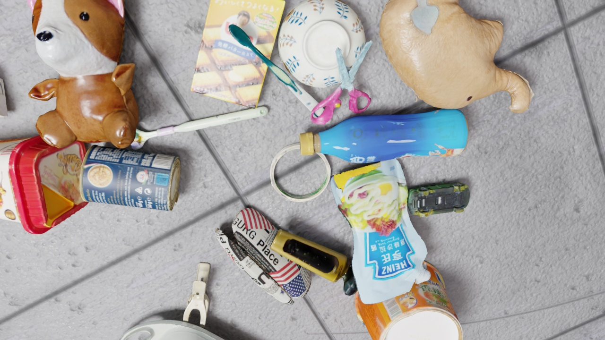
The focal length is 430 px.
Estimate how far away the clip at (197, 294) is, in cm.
66.2
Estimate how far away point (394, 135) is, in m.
0.548
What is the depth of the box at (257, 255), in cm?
64.0
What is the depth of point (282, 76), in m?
0.541
